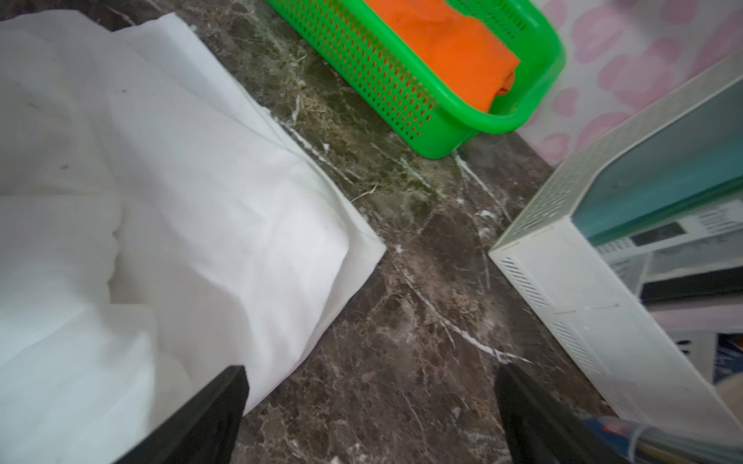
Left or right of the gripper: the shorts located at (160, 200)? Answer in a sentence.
Relative to the gripper, the shorts located at (160, 200) is on the left.
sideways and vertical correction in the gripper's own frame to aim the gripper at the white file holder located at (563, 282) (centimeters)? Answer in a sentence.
The alignment correction needed for the white file holder located at (563, 282) in gripper coordinates is 18.1 centimeters to the right and 6.0 centimeters down.
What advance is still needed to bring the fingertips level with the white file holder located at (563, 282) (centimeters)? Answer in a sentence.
In the gripper's forward direction, the gap from the tips to the white file holder located at (563, 282) measures 13.8 centimeters.
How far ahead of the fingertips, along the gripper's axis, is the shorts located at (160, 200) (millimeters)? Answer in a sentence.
Along the gripper's pointing direction, the shorts located at (160, 200) lies ahead of the fingertips by 122 millimeters.
